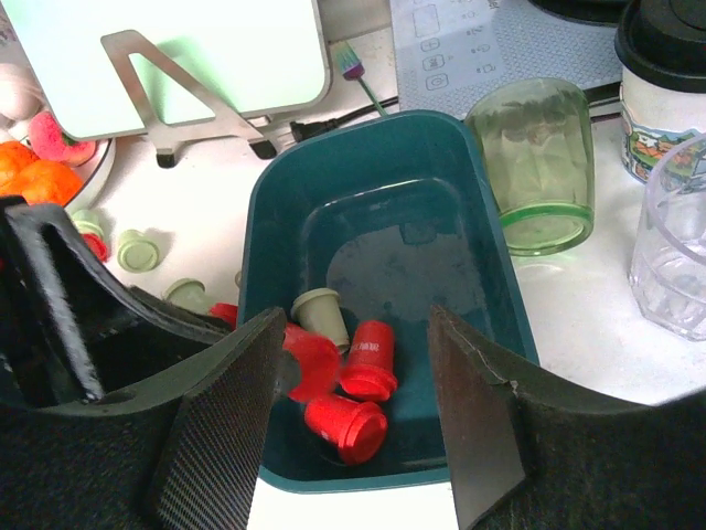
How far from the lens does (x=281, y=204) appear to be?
0.34m

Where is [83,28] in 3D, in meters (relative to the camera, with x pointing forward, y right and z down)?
(0.418, -0.267, -0.234)

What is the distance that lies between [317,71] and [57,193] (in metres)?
0.32

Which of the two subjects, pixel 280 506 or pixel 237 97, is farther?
pixel 237 97

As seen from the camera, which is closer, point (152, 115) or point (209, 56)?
point (209, 56)

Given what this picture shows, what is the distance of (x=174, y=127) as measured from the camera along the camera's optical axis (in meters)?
0.44

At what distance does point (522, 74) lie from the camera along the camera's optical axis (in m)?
0.32

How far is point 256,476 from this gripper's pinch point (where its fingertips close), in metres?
0.06

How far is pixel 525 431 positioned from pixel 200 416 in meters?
0.05

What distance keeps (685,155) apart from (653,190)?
0.104ft

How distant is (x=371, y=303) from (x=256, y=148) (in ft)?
0.71

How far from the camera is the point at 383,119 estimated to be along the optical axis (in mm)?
317

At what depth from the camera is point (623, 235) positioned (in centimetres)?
28.6

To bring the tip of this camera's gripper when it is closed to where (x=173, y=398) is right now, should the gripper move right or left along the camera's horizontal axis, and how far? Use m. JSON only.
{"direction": "left", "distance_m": 0.026}

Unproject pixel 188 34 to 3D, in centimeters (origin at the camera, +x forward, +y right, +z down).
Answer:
(38.8, -15.2, -21.0)

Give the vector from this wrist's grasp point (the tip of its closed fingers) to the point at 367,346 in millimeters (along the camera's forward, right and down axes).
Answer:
(121, 13, 31)

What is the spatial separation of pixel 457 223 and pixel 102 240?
1.186 ft

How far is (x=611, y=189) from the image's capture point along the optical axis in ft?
1.00

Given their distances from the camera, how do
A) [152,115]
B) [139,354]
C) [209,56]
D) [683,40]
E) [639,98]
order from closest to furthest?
[139,354], [683,40], [639,98], [209,56], [152,115]

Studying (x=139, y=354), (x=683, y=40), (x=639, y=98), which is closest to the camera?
(x=139, y=354)

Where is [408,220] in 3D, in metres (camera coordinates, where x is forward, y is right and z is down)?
(0.343, 0.041, -0.037)

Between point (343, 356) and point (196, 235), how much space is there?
21.0 cm

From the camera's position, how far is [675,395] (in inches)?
9.22

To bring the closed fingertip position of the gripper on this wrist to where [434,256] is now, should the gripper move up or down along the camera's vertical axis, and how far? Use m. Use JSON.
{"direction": "up", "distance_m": 0.026}

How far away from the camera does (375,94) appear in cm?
43.7

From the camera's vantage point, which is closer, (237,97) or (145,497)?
(145,497)

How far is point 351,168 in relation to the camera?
1.142 feet
